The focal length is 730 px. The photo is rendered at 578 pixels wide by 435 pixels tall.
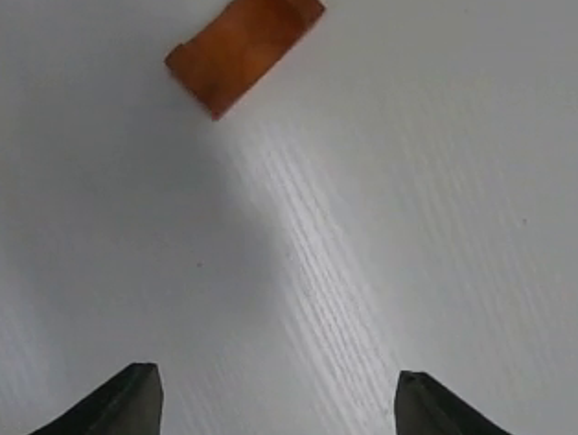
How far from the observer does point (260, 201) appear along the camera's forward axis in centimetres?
31.7

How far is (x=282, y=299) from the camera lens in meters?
0.319

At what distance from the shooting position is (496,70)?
0.324 meters

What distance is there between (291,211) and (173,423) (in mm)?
108

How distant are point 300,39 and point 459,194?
0.315 ft

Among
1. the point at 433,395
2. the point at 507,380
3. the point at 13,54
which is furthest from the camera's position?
the point at 507,380

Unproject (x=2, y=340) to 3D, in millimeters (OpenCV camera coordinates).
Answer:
(-124, 53, 308)

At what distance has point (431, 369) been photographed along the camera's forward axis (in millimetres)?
327

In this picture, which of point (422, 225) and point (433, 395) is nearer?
point (433, 395)

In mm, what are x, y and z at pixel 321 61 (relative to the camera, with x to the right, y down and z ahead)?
(14, -65, 317)

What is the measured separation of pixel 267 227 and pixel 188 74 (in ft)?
0.242

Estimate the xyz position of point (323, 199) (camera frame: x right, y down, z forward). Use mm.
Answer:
(15, -7, 319)

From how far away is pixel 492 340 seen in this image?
329 mm

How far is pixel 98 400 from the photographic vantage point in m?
0.121

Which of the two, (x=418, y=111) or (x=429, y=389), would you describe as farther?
(x=418, y=111)

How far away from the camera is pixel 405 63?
12.60 inches

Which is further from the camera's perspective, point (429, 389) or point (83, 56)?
point (83, 56)

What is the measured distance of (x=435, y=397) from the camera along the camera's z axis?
0.414 feet

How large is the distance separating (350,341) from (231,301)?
5.7 centimetres

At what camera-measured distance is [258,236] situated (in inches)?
12.49

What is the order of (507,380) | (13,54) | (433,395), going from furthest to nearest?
(507,380) > (13,54) > (433,395)

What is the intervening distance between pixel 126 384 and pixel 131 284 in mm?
185
